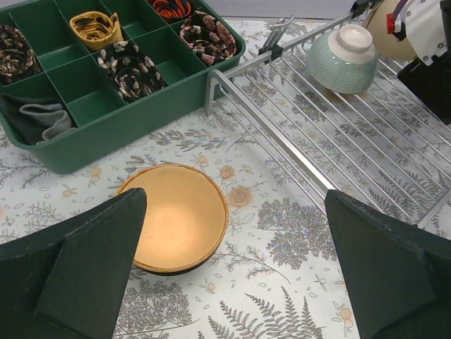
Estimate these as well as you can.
Operator: Because of the dish rack at [374, 145], which side of the frame is the safe lane, right or left?
A) right
B) left
Robot: B
Operator: If this photo were rotated 90 degrees clockwise, would the dish rack at [374, 145] end up nearer the top or bottom?
A) top
B) bottom
Robot: B
